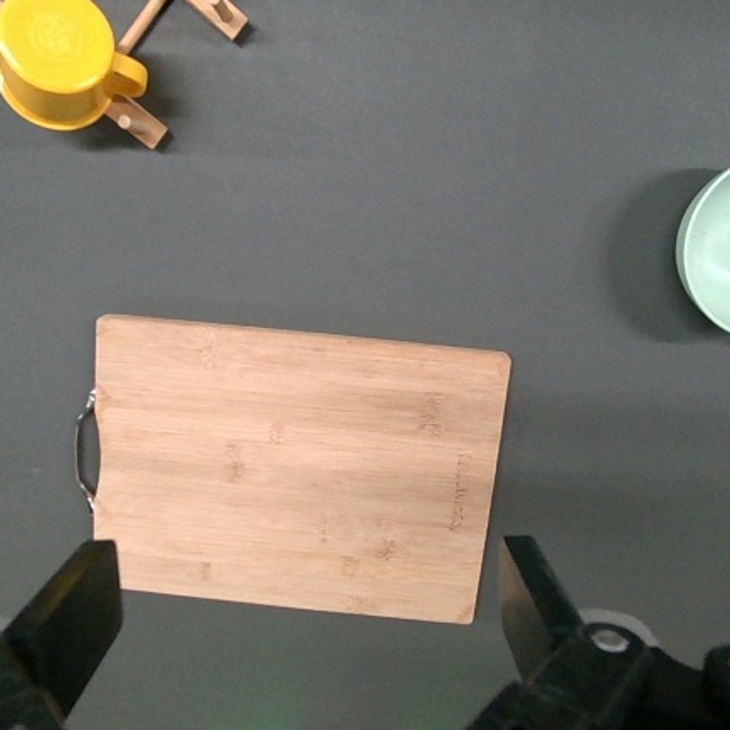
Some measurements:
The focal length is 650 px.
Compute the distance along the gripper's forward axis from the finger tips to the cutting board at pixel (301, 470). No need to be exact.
~37 cm
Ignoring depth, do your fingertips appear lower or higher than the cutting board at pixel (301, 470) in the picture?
Lower
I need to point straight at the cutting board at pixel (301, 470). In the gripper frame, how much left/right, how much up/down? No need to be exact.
Left: 3 cm and down: 8 cm
